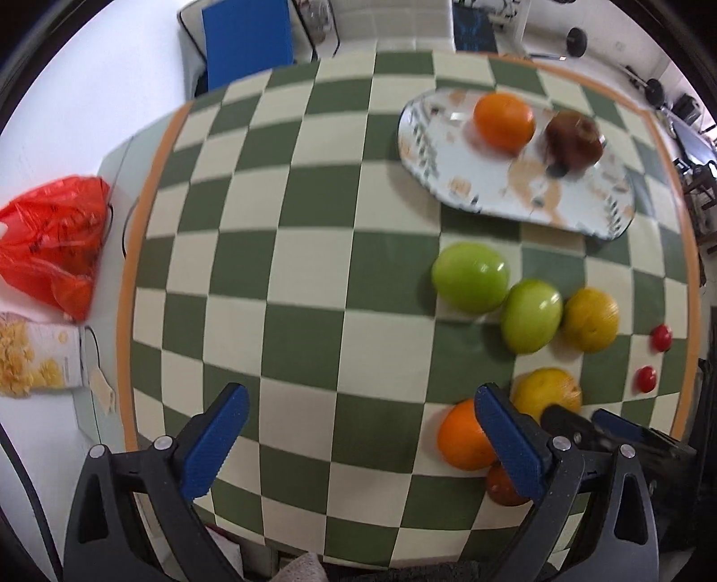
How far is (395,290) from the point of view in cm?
24.6

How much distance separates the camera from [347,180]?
0.263m

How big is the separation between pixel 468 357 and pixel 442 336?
0.031 m

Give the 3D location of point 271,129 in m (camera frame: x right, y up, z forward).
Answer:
(-0.114, 0.224, 0.288)

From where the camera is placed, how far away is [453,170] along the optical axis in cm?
23.6

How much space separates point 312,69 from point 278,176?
202 millimetres

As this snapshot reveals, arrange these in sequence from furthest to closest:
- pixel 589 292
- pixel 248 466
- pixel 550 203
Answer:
pixel 248 466, pixel 550 203, pixel 589 292

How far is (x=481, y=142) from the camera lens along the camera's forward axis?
234 mm

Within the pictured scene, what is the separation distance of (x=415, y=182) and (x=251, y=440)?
0.322 m

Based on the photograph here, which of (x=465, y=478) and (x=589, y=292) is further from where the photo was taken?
(x=465, y=478)

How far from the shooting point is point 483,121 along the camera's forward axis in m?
0.202

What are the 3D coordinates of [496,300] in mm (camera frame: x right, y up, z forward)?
(102, 3, 190)

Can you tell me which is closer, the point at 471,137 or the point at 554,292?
the point at 554,292

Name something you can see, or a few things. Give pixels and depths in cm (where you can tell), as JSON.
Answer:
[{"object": "patterned oval plate", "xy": [453, 148], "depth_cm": 23.8}, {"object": "dark red apple", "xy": [573, 141]}, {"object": "cereal box", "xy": [35, 353]}, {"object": "red plastic bag", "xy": [53, 241]}]

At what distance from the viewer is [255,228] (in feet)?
0.907

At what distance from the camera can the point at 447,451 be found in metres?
0.190

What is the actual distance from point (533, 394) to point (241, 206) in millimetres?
346

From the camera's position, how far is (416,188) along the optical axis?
0.250 m
